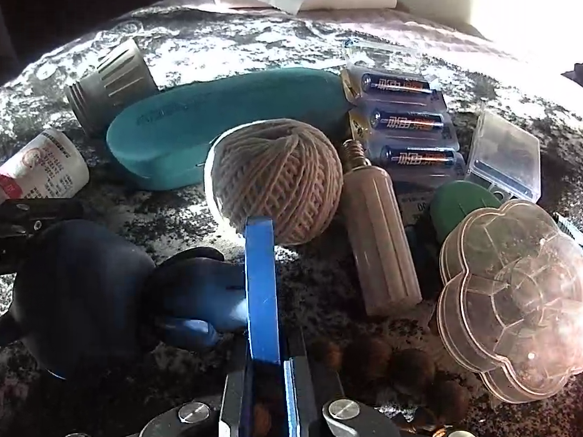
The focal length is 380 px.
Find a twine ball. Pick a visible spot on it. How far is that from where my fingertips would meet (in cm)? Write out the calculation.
Where the fingertips would meet: pixel (269, 344), depth ≈ 12.9 cm
Twine ball: pixel (280, 169), depth ≈ 16.6 cm
Forward = object depth − fingertip depth = 16.6 − 12.9 = 3.7 cm
Right of the fingertips ≈ 0.5 cm
Down from the fingertips ≈ -6.7 cm
Total distance = √(forward² + right² + down²) = √(3.7² + 0.5² + (-6.7)²) = 7.7 cm
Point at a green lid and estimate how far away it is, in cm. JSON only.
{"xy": [454, 200], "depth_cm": 20.0}
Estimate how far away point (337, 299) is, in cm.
18.4
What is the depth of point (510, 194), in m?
0.210
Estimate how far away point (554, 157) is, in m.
0.257
